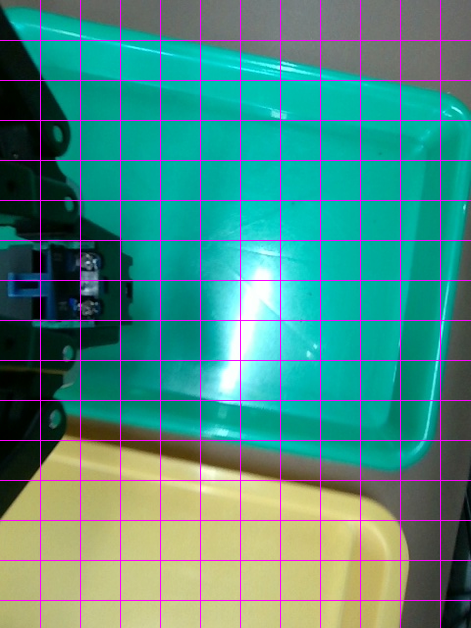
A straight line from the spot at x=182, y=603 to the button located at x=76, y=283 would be 0.237 meters long.
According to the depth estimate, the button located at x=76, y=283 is 0.130 meters from the camera.
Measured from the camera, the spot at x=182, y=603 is 0.251 meters away.
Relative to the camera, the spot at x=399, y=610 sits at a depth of 0.229 meters.
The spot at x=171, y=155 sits 0.269 meters from the camera.
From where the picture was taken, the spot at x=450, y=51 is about 0.280 meters away.
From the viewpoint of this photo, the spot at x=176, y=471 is 0.230 meters away.
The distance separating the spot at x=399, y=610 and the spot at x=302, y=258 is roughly 0.229 meters.
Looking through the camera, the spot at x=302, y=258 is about 0.267 meters away.
